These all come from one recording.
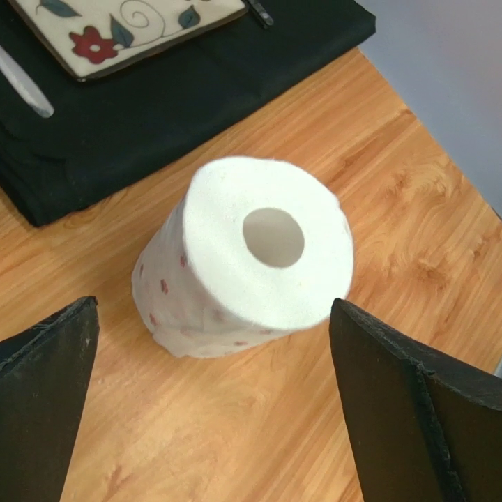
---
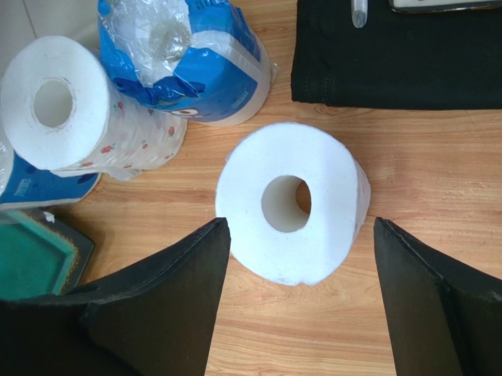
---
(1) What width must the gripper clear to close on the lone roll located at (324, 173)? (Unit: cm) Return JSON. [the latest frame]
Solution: {"result_cm": 10.5}
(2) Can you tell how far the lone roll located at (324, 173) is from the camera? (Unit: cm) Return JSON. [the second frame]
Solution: {"result_cm": 22.7}
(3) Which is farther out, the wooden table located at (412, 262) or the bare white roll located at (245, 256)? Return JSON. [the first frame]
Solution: {"result": "wooden table"}
